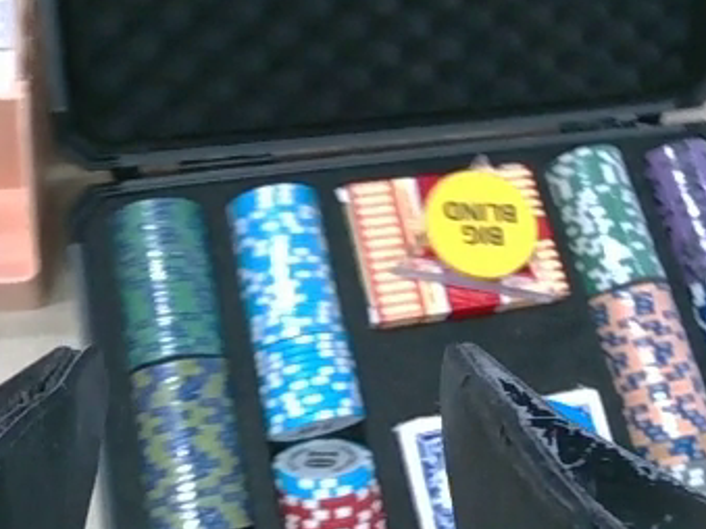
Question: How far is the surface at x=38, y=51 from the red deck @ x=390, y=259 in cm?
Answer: Around 17.4cm.

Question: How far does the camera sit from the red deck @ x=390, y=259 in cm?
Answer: Around 39.1cm.

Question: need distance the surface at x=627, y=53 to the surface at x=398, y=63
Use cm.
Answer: Around 12.5cm.

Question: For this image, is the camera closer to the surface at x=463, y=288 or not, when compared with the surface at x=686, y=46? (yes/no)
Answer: Yes.

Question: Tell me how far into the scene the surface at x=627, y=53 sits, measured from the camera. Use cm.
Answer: Around 46.1cm.

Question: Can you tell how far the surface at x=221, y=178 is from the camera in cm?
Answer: Around 39.3cm.

